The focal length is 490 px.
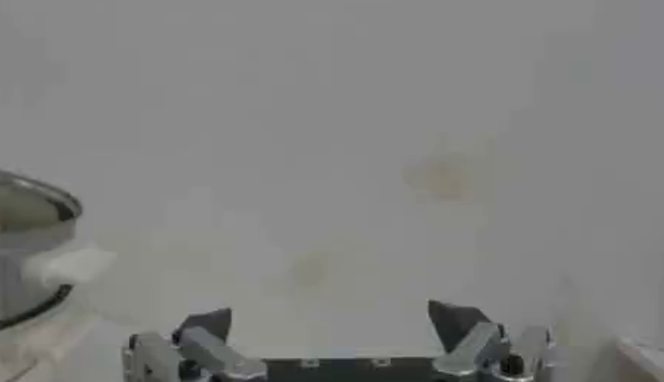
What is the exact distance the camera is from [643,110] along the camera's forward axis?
0.642 metres

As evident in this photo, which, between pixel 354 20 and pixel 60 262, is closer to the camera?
pixel 60 262

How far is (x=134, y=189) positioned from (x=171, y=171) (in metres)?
0.059

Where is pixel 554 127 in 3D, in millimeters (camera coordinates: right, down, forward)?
(286, -82, 643)

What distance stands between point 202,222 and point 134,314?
16.3cm

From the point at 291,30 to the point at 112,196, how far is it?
1.081 ft

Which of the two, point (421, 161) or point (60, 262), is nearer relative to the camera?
point (60, 262)

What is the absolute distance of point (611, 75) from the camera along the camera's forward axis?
25.14 inches

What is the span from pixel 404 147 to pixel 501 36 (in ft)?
0.607

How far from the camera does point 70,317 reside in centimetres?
39.2

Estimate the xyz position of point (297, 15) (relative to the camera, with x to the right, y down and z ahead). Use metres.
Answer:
(-0.045, -0.225, 0.636)

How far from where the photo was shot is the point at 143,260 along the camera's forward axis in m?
0.663

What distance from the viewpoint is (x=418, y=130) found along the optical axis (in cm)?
64.3

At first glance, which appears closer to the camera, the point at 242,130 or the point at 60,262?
the point at 60,262

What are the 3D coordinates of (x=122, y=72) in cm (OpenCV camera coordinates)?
(-28.5, -16.1, 65.9)

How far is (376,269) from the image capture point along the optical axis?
0.660 meters

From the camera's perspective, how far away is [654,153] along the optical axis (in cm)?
64.7

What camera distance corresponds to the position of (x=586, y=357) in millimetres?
671

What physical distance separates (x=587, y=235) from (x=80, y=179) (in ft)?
2.258

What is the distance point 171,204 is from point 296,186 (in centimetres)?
17.1

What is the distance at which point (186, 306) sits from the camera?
666mm
